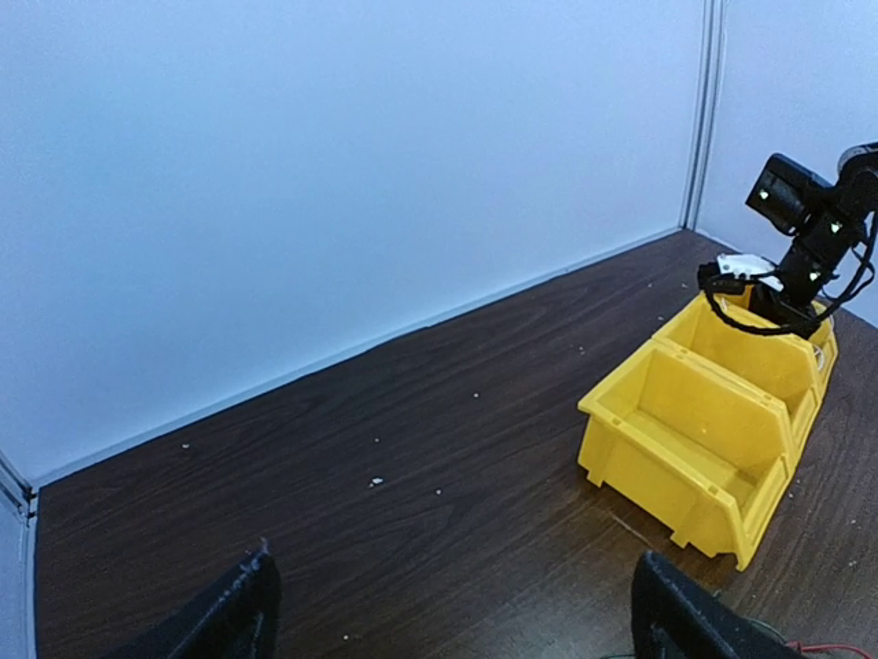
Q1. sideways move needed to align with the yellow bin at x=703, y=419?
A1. Right: 0.225m.

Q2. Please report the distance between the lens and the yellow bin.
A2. 0.374m.

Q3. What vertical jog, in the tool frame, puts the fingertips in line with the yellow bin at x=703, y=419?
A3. Down: 0.130m.

